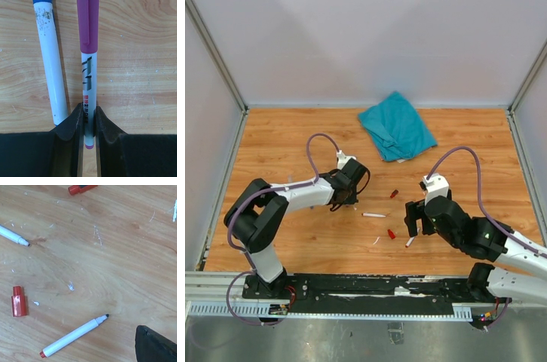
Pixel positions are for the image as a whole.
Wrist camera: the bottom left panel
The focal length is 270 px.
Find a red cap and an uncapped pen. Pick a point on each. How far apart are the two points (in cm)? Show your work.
Red cap: pixel (17, 301), depth ≈ 29.8 cm
Uncapped pen: pixel (74, 336), depth ≈ 29.1 cm
Offset across the image ≈ 7.3 cm
Depth offset = 29.8 - 29.1 = 0.7 cm
Total distance = sqrt(offset across the image^2 + depth offset^2) = sqrt(7.3^2 + 0.7^2) = 7.3 cm
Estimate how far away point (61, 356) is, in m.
0.298
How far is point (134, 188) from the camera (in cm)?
30.5
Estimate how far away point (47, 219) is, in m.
0.312
